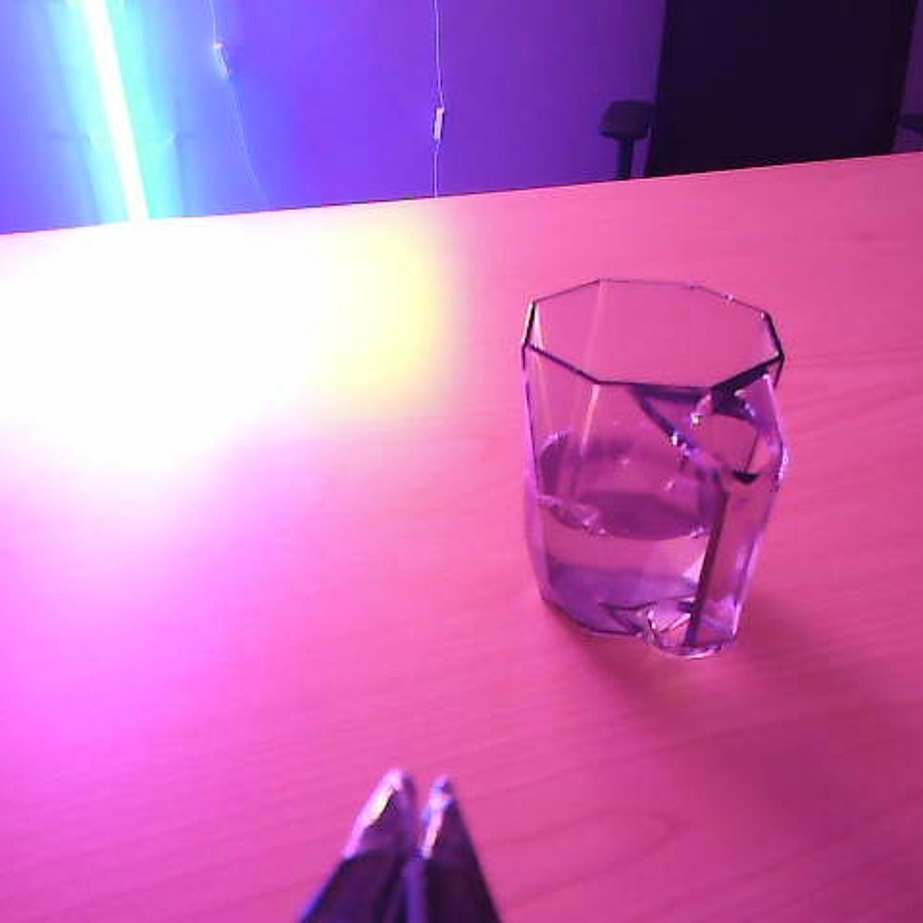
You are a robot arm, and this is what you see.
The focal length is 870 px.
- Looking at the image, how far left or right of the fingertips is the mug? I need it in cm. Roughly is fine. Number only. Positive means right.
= 5
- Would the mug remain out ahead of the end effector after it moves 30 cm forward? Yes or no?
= no
